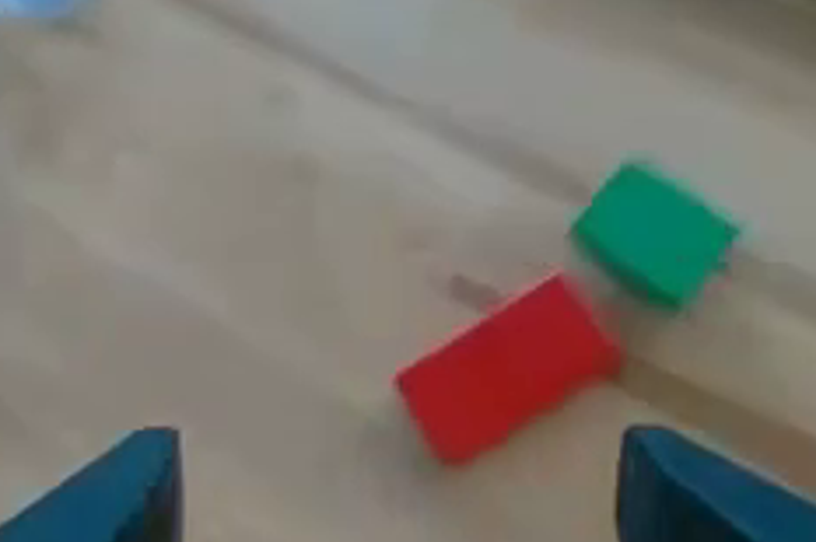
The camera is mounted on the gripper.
Query: In a mirrored copy of this image, which would be further left, the red bar at 506,368 or the green cube at 656,232?
[a] the red bar [b] the green cube
Result: [b] the green cube
Query: If one person said the green cube at 656,232 is left of the red bar at 506,368 and another said the red bar at 506,368 is left of the green cube at 656,232, which claim would be right, the first claim or the second claim?
[a] the first claim [b] the second claim
Result: [b] the second claim
